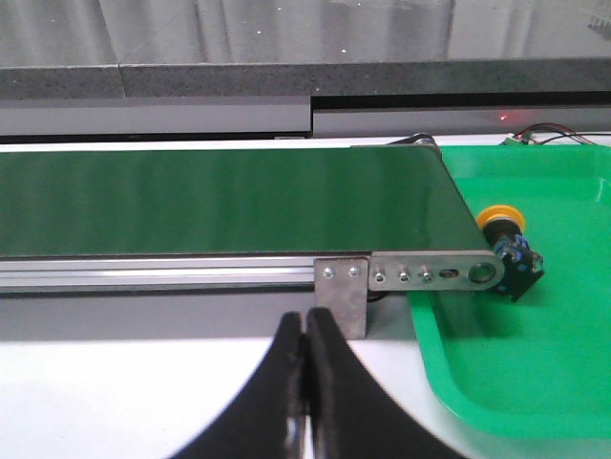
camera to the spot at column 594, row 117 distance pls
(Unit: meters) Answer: 0.595 meters from the camera.
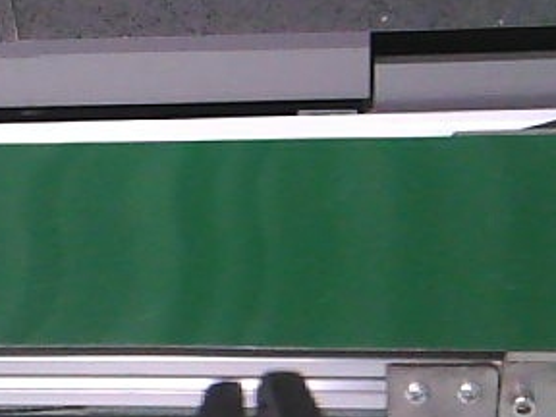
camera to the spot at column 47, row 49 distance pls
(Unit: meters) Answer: 0.617 meters from the camera.
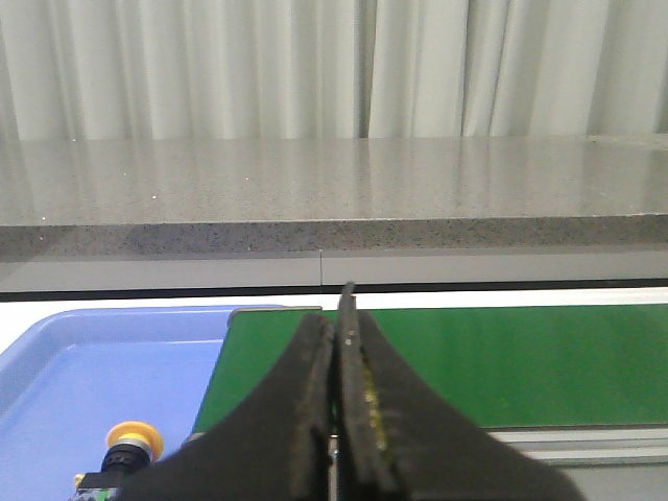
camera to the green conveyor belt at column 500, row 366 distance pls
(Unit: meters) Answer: 0.358 meters from the camera.
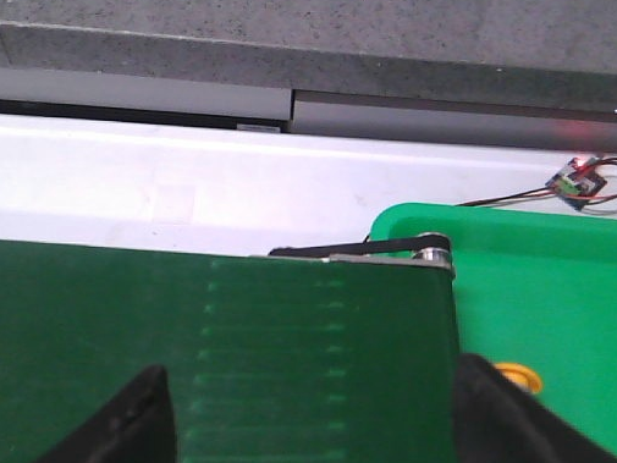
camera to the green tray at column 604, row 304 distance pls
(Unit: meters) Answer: 0.449 meters from the camera.
